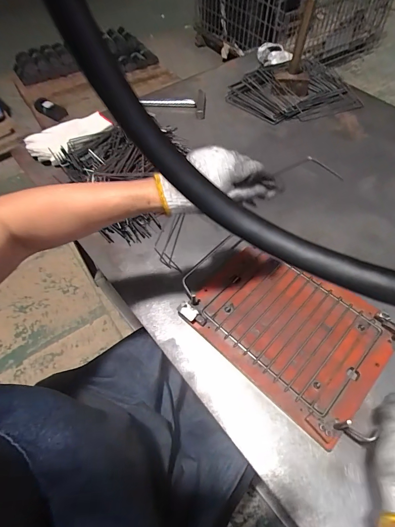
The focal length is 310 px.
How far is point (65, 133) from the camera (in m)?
0.76
